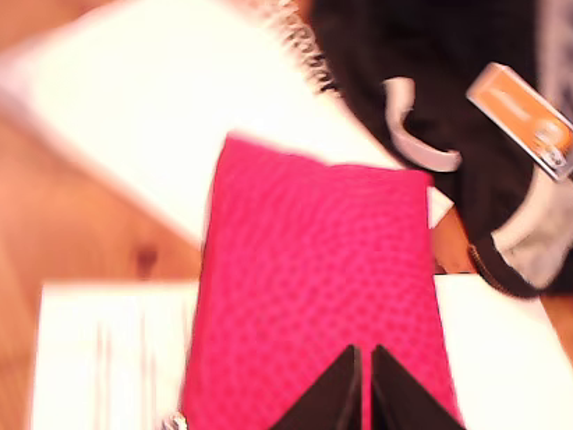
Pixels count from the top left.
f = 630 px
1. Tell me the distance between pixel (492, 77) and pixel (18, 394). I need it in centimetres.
39.3 cm
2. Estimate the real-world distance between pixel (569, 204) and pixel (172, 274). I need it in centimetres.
28.5 cm
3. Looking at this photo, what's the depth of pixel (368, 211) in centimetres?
36.2 cm
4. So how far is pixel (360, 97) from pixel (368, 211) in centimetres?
14.5 cm
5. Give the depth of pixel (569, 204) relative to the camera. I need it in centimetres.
44.4 cm
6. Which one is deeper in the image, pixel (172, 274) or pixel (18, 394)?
pixel (172, 274)
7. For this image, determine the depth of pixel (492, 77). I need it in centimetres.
49.3 cm
